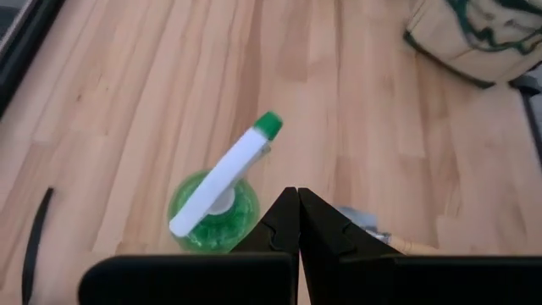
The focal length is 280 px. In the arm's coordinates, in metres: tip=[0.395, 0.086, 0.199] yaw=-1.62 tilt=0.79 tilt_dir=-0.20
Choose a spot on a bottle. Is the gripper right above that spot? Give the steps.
Bottle: at (196, 215)
Spot straight below the gripper: (253, 252)
Gap right in the image ~ -0.046 m
Gap up in the image ~ 0.007 m
Image right, in the arm's axes = (cos(yaw), sin(yaw)) = (cos(-1.62), sin(-1.62)) = (-0.049, -0.999)
Image up, in the arm's axes = (-sin(yaw), cos(yaw)) = (0.999, -0.049)
Move = gap right * image right + gap up * image up = -0.046 * (-0.049, -0.999) + 0.007 * (0.999, -0.049) = (0.009, 0.046) m
Goal = tip + move = (0.395, 0.086) + (0.009, 0.046) = (0.404, 0.132) m
Length of the move = sqrt(0.009**2 + 0.046**2) = 0.047 m
Lined up (within 0.02 m)? 0.047 >= 0.02, so no
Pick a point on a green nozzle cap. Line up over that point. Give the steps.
Green nozzle cap: at (268, 124)
Spot straight below the gripper: (253, 252)
Gap right in the image ~ -0.007 m, after correcting for the viewing angle (in raw pixels, the point is right of the landing spot)
Gap up in the image ~ 0.060 m
Image right, in the arm's axes = (cos(yaw), sin(yaw)) = (cos(-1.62), sin(-1.62)) = (-0.049, -0.999)
Image up, in the arm's axes = (-sin(yaw), cos(yaw)) = (0.999, -0.049)
Move = gap right * image right + gap up * image up = -0.007 * (-0.049, -0.999) + 0.060 * (0.999, -0.049) = (0.060, 0.004) m
Goal = tip + move = (0.395, 0.086) + (0.060, 0.004) = (0.455, 0.090) m
Length of the move = sqrt(0.060**2 + 0.004**2) = 0.060 m
Already lined up (within 0.02 m)? 0.060 >= 0.02, so no
